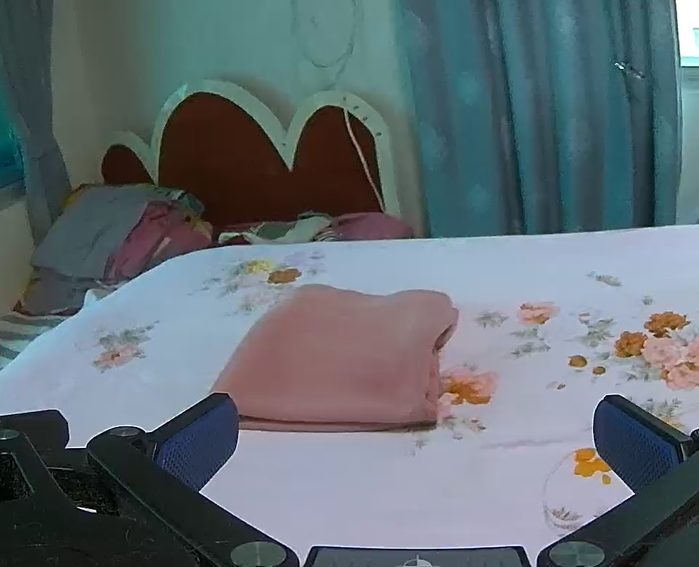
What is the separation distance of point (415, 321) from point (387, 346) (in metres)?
0.057

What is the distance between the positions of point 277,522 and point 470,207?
143.8 centimetres

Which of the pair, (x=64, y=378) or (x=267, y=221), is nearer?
(x=64, y=378)

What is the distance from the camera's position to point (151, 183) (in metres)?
2.155

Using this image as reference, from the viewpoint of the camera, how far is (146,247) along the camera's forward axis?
175.3cm

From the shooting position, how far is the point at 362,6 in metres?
1.667

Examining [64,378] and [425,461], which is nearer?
[425,461]

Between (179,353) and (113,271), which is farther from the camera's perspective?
(113,271)

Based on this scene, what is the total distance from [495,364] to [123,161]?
2084 millimetres

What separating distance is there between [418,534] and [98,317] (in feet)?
2.154

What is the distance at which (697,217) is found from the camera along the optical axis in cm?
148.1

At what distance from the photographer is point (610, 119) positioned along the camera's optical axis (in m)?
1.443

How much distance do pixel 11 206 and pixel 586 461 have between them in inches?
93.29

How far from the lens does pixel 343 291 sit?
75.7 cm

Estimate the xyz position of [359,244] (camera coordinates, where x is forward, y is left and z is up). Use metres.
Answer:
(0.967, -0.018, 0.069)

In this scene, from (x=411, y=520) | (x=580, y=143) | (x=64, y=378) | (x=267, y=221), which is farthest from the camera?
(x=267, y=221)

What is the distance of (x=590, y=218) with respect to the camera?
1589mm

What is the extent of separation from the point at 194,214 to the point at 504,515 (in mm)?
1814

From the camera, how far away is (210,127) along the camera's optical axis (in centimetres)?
197.4

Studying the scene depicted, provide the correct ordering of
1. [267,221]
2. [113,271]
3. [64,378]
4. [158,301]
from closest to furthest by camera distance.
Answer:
[64,378] → [158,301] → [113,271] → [267,221]

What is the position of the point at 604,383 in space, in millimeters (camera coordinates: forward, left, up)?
(473, -243, -99)

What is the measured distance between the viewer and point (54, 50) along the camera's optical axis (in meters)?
2.076

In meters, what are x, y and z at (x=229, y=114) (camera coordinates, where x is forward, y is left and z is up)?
(1.930, 0.462, 0.629)
